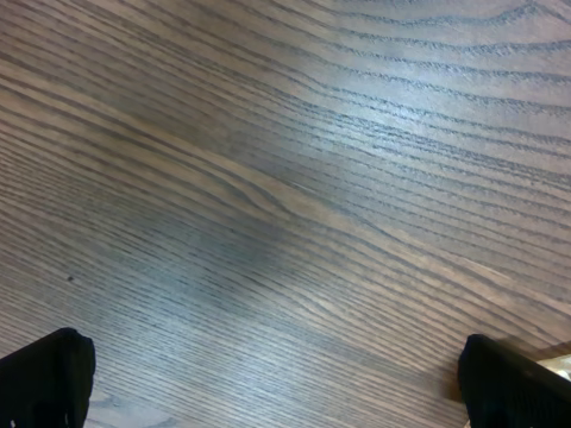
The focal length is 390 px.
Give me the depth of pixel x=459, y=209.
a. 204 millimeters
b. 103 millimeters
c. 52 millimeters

a

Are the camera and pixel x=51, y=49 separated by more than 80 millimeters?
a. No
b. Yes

b

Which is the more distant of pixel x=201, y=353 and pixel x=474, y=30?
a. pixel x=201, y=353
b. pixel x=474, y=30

a

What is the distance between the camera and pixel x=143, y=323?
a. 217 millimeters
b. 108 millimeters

a

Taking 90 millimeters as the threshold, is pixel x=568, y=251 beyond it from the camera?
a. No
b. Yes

b

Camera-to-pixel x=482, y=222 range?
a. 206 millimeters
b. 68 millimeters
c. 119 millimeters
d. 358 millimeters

a

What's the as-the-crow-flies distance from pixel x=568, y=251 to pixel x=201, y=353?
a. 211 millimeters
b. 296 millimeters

a

